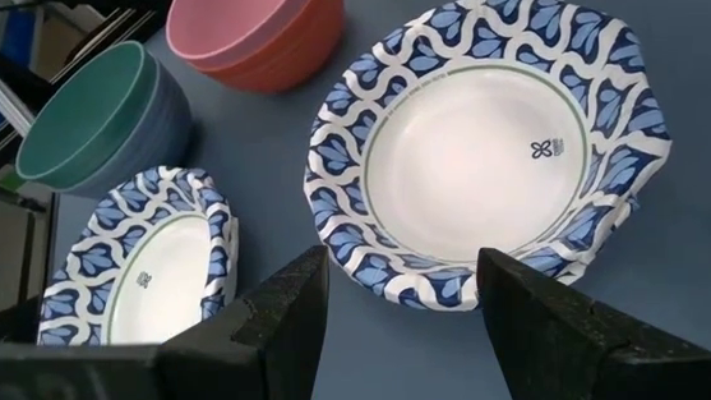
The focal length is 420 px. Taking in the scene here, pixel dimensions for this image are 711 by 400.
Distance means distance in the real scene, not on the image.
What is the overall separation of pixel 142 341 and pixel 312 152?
0.211 m

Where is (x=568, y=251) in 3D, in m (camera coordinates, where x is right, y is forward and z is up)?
(0.085, 0.161, -0.020)

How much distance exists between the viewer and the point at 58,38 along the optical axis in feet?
7.618

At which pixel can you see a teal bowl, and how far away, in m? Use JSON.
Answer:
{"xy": [87, 118], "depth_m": 0.427}

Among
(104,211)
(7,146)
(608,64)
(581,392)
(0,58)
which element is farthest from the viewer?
(7,146)

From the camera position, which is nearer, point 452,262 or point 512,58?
point 452,262

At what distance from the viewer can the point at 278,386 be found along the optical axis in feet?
0.219

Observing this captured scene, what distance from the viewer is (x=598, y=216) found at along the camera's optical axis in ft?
0.532

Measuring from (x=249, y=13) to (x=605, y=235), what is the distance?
360 mm

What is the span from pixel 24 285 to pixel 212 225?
269.8 cm

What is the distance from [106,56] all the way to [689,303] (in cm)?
48.7

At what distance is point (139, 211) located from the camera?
35.0cm

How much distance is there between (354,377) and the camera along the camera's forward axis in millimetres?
240

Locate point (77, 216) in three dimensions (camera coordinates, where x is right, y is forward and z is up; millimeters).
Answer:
(-317, 478, -19)

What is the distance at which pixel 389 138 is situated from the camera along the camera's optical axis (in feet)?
0.915

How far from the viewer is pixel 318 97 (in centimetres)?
36.1

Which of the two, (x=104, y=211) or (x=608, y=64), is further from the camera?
(x=104, y=211)

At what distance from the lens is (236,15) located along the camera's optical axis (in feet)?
1.278
